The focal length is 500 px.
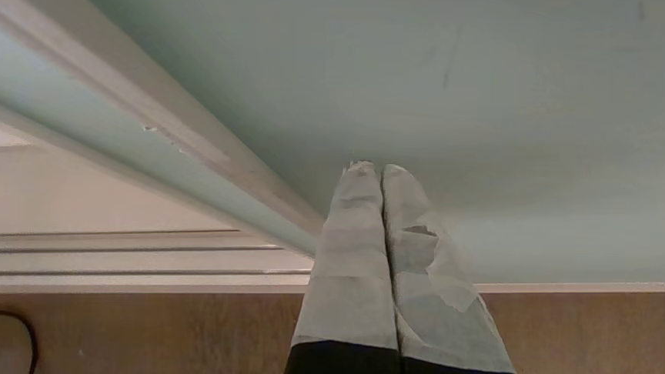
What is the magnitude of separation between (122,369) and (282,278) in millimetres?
358

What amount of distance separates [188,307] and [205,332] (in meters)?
0.057

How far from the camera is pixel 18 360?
0.926 meters

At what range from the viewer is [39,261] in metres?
0.896

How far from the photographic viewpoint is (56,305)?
3.080 feet

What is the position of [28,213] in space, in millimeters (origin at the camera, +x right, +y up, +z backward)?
(-566, -49, -912)

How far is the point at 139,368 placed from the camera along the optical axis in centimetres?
89.4

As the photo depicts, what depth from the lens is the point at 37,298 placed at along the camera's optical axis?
94.7cm

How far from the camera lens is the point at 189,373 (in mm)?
880

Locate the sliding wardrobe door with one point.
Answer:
(529, 63)

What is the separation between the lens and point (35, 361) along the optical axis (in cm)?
92.1

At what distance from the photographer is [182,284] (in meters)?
0.856

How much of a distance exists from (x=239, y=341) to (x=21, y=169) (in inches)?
20.72

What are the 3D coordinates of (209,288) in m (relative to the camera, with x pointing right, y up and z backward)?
(-0.214, -0.178, -0.858)

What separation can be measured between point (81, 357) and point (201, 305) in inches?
9.95
